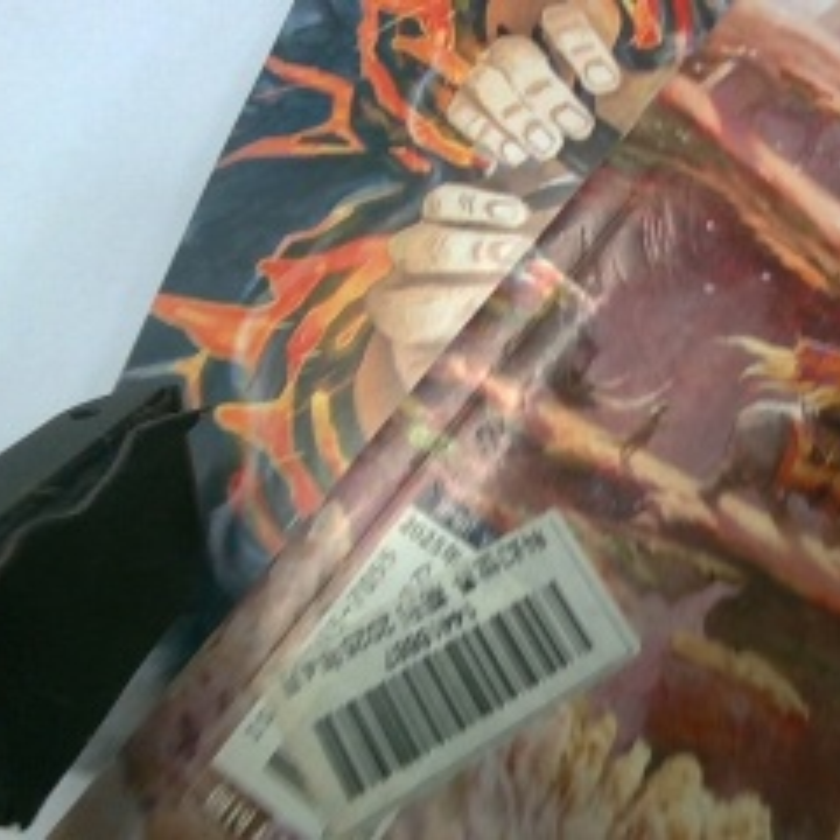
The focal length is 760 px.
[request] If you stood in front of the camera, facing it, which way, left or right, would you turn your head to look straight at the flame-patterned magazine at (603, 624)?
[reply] Left
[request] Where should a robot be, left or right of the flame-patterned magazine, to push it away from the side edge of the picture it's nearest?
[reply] Right
